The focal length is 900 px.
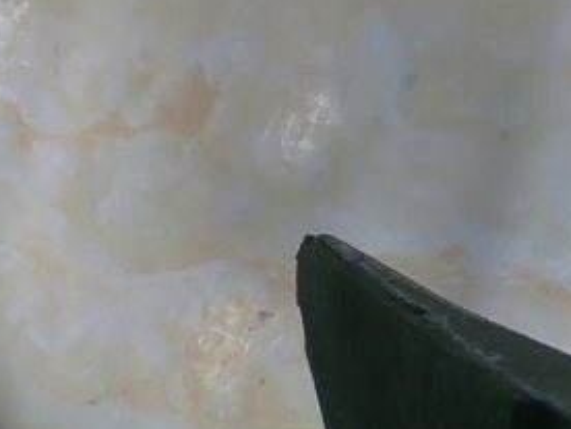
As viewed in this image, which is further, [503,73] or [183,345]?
[183,345]

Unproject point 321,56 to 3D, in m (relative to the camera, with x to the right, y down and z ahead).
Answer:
(0.009, -0.041, 0.242)

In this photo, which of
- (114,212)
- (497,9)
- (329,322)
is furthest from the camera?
(114,212)

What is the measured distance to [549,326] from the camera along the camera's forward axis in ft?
0.785

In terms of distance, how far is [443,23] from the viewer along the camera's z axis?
0.774 ft

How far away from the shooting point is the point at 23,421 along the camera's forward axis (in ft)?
0.891

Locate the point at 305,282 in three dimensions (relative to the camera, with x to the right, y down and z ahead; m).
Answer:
(0.002, 0.011, 0.152)

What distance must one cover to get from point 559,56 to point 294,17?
6.3cm

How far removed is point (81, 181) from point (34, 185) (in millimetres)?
16

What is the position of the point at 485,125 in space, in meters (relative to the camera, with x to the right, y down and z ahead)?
(0.047, -0.022, 0.237)

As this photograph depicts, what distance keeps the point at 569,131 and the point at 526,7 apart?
3.1 centimetres

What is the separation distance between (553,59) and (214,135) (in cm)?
8.5

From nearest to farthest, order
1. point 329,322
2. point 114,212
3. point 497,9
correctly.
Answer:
point 329,322 → point 497,9 → point 114,212

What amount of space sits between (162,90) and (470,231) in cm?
8.8

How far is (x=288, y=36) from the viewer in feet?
0.798

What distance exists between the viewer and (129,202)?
25.7cm

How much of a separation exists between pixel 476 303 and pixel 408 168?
0.036 metres

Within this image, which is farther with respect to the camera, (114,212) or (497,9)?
(114,212)

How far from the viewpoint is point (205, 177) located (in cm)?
25.2

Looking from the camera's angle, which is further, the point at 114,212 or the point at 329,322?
the point at 114,212

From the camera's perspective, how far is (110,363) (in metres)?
0.263

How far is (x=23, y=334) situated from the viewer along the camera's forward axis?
0.881 feet

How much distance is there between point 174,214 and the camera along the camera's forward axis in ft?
0.836
